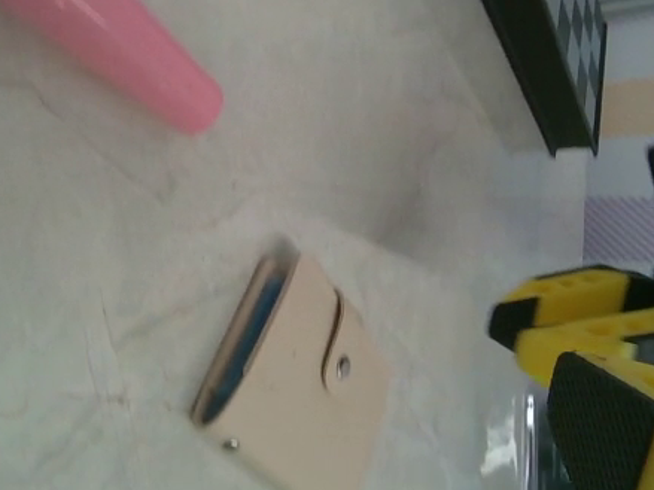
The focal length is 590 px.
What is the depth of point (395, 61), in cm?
34.6
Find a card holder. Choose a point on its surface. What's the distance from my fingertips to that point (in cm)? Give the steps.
Where the fingertips would meet: at (263, 384), depth: about 9.3 cm
Card holder: at (294, 390), depth: about 23.8 cm
Forward = object depth - fingertip depth = 23.8 - 9.3 = 14.5 cm
Right of the fingertips: about 1.4 cm
Down from the fingertips: about 5.8 cm
Distance = sqrt(forward^2 + right^2 + down^2) = sqrt(14.5^2 + 1.4^2 + 5.8^2) = 15.7 cm
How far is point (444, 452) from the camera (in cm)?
38.5
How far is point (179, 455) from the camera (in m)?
0.21
